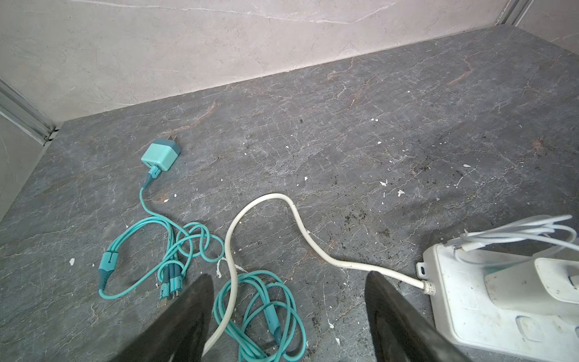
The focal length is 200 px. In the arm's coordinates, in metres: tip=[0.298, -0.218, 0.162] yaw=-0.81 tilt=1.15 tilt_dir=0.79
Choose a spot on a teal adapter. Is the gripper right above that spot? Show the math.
Teal adapter: pixel (163, 151)
Where the gripper would land: (300, 320)
Offset right in the picture ≈ -0.218 m
Offset up in the picture ≈ 0.220 m
Picture right, in the arm's axes = (cos(yaw), sin(yaw)) = (cos(-0.81), sin(-0.81)) = (0.689, -0.724)
Picture up, in the arm's axes = (-sin(yaw), cos(yaw)) = (0.724, 0.689)
Move = offset right · picture right + offset up · picture up = -0.218 · (0.689, -0.724) + 0.220 · (0.724, 0.689) = (0.009, 0.309) m
Goal = tip + move = (0.298, -0.218) + (0.009, 0.309) = (0.307, 0.091) m
Distance to move = √(0.009² + 0.309²) = 0.309 m
Lined up (within 0.02 m)? 0.309 ≥ 0.02, so no
